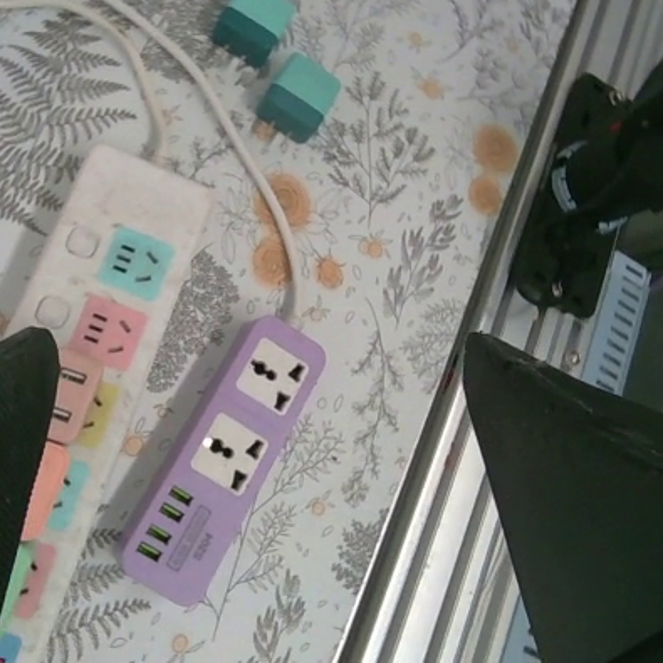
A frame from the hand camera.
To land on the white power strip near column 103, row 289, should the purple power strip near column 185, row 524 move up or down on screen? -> Up.
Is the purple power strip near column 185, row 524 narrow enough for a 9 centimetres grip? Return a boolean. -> True
